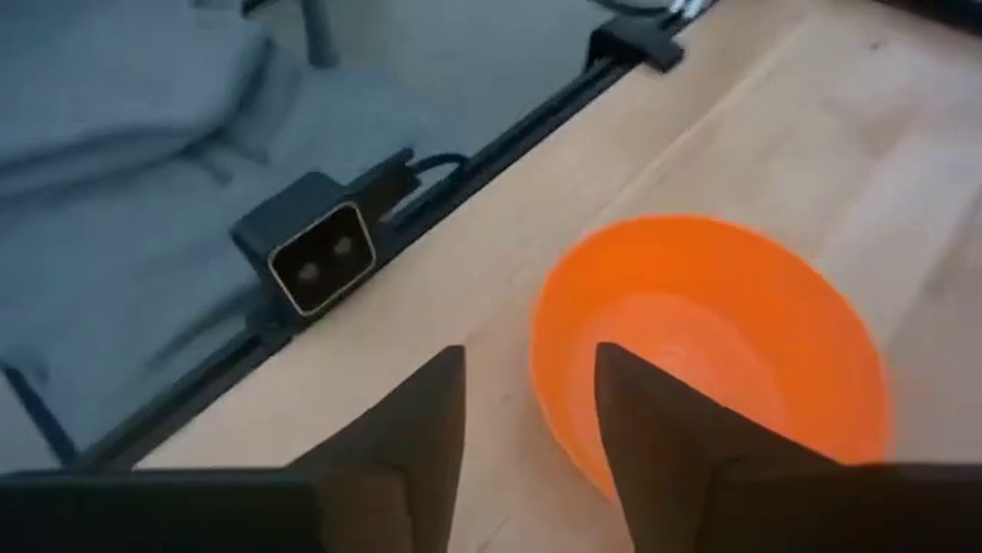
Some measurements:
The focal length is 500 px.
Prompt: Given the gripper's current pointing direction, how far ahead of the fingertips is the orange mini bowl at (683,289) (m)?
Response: Estimated 0.107 metres.

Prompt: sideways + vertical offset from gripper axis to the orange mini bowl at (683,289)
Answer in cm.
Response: It's 7.5 centimetres right and 2.4 centimetres down in the gripper's frame.

